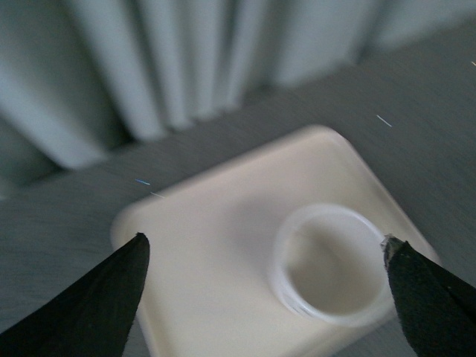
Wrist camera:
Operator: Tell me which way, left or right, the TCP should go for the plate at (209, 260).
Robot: left
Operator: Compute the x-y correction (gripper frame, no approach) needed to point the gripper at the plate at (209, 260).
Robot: 1.6 inches left / 6.9 inches down
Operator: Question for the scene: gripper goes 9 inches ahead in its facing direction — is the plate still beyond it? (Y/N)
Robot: N
